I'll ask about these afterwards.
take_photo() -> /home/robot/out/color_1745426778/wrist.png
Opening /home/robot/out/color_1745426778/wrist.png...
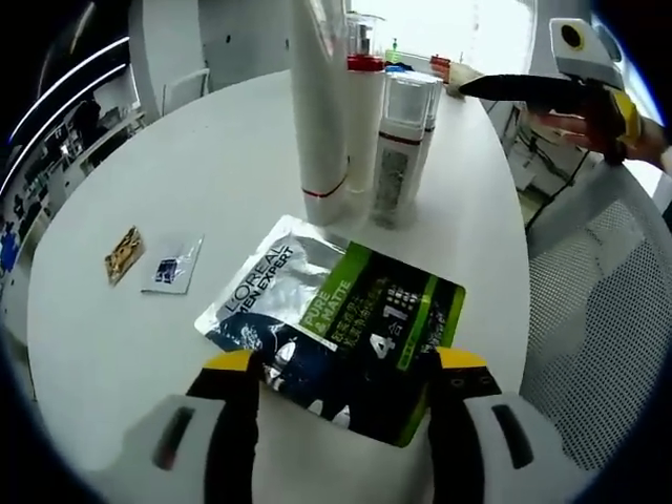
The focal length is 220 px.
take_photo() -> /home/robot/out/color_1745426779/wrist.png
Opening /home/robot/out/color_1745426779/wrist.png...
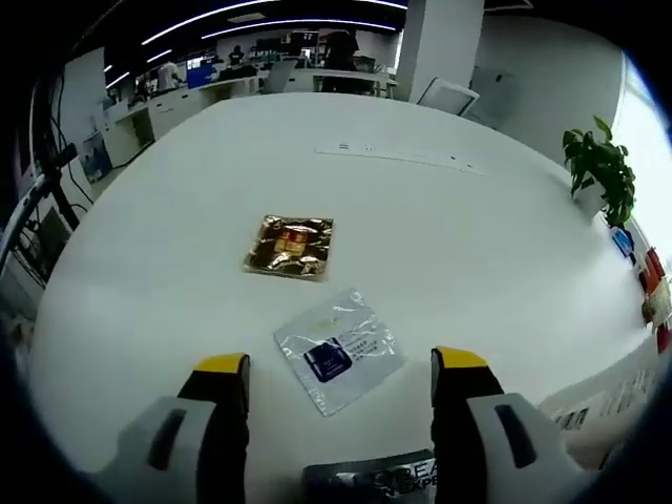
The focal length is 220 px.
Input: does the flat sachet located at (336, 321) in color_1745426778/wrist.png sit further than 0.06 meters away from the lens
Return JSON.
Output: {"answer": true}
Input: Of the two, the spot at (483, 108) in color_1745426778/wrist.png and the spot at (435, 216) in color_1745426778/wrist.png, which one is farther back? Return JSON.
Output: {"answer": "spot at (483, 108) in color_1745426778/wrist.png"}
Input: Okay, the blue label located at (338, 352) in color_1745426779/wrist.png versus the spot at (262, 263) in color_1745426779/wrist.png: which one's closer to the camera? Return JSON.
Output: {"answer": "blue label located at (338, 352) in color_1745426779/wrist.png"}
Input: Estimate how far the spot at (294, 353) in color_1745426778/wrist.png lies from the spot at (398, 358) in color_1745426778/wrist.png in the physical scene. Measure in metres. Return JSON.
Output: {"answer_m": 0.063}
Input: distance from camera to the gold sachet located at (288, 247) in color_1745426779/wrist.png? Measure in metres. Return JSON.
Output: {"answer_m": 0.178}
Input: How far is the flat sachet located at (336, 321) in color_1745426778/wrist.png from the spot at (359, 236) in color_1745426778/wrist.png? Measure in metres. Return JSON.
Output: {"answer_m": 0.075}
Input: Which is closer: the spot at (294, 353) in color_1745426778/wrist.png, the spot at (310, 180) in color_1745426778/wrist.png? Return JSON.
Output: {"answer": "spot at (294, 353) in color_1745426778/wrist.png"}
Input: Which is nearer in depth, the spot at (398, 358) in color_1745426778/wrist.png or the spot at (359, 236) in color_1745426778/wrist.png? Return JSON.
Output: {"answer": "spot at (398, 358) in color_1745426778/wrist.png"}
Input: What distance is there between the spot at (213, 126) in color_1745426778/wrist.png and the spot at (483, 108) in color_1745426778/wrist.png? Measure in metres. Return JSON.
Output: {"answer_m": 0.957}
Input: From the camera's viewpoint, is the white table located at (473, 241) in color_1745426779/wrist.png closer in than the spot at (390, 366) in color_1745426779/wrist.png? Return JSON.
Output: {"answer": false}
